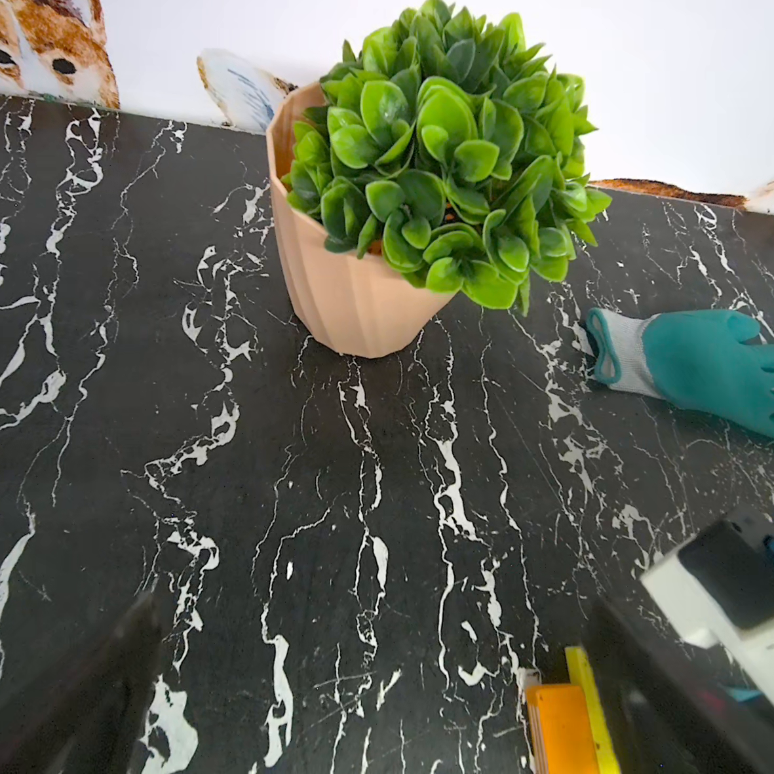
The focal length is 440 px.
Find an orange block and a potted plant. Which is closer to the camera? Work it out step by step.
Orange block: at (564, 717), depth ≈ 23.0 cm
Potted plant: at (433, 193), depth ≈ 17.5 cm
Comparison: 17.5 < 23.0
Closer to the camera: potted plant
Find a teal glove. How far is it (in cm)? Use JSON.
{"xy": [682, 357], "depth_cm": 35.1}
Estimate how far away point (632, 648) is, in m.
0.085
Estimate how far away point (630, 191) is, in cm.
49.9
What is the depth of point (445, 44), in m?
0.182
